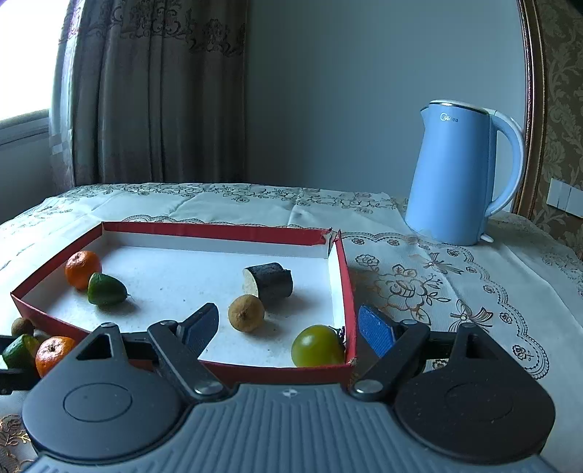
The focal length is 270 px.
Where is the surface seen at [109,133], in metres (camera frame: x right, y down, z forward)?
(-0.582, -0.354, 0.691)

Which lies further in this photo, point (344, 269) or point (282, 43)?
point (282, 43)

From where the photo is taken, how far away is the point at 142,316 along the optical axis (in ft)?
0.69

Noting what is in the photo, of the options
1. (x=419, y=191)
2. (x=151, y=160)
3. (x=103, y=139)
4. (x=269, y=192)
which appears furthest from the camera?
(x=151, y=160)

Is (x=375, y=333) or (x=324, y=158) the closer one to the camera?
(x=375, y=333)

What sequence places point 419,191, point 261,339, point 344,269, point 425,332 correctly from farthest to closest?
point 419,191 > point 344,269 > point 261,339 > point 425,332

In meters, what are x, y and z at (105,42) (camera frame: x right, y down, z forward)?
(-0.599, -0.653, 0.548)

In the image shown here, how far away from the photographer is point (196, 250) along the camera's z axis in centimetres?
32.1

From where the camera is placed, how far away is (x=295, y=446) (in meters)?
0.04

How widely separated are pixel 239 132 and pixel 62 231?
106.7cm

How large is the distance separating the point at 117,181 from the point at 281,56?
0.90m

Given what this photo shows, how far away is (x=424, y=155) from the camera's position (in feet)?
1.33

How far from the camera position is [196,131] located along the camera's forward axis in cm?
110.4

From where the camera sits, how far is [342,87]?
1.01m

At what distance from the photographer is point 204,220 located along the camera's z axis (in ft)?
1.41

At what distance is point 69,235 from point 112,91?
0.59 m

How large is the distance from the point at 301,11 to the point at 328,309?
1.33 metres

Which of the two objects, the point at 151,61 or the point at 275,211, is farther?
the point at 151,61

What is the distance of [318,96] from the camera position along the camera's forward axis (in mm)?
1068

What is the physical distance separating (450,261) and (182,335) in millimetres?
357

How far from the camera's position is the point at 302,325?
219 mm

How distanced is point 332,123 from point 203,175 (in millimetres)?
639

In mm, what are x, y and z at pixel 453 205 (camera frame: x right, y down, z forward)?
(259, -59, 372)
